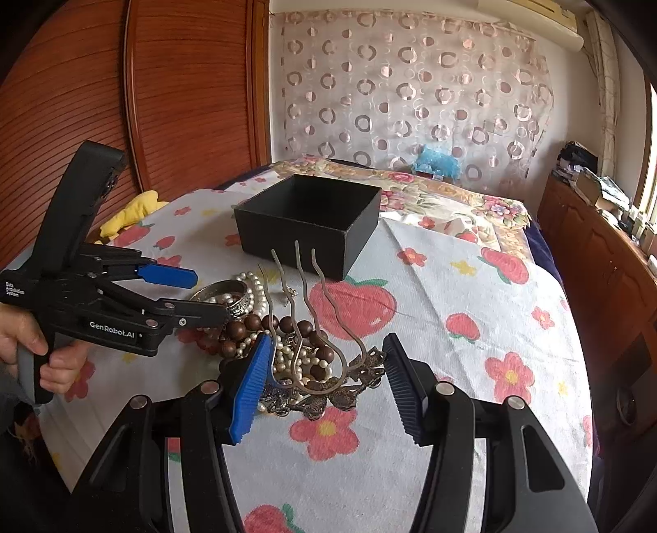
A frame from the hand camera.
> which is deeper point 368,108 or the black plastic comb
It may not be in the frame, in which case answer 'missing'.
missing
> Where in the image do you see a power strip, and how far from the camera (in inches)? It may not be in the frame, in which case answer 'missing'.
missing
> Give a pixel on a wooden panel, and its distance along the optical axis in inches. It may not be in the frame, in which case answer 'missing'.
163,103, 25.1 inches
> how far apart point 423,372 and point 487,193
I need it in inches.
83.8
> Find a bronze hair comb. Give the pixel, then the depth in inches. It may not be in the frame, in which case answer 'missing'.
316,327, 7.7 inches
